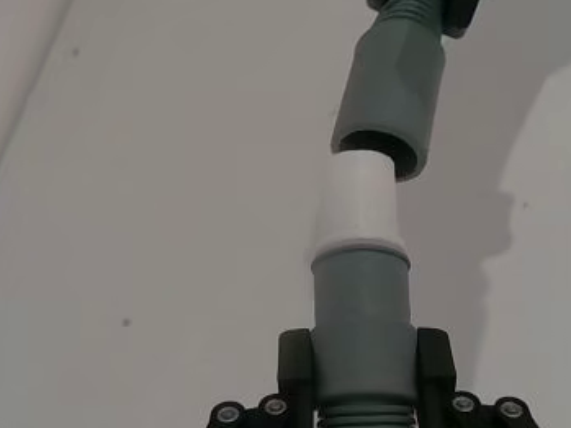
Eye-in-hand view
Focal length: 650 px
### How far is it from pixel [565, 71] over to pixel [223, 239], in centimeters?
About 22.3 centimeters.

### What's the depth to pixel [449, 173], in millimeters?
About 352 millimeters.

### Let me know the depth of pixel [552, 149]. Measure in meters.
About 0.335 meters.

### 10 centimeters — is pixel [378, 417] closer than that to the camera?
No.

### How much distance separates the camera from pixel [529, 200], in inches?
About 12.8 inches.

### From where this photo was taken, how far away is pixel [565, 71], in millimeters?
About 358 millimeters.

